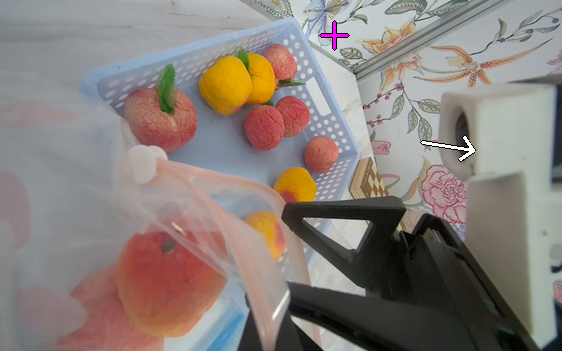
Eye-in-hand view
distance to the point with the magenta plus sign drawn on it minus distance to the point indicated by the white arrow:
55.2 cm
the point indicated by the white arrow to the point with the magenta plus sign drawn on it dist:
66.1 cm
